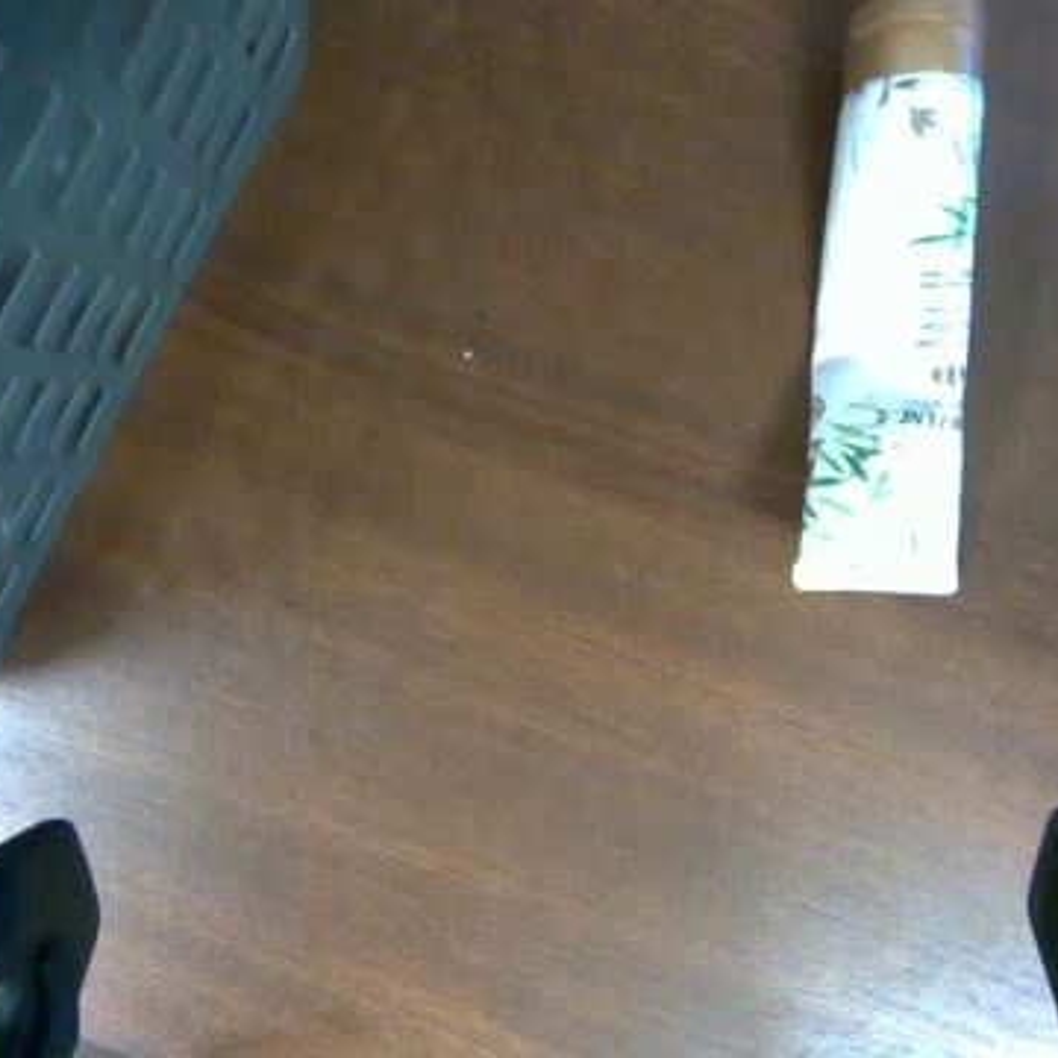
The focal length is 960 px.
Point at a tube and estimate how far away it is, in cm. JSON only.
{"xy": [903, 201], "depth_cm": 32.9}
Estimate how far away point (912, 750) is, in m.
0.383
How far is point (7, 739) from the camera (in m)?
0.384
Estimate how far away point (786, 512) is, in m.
0.378
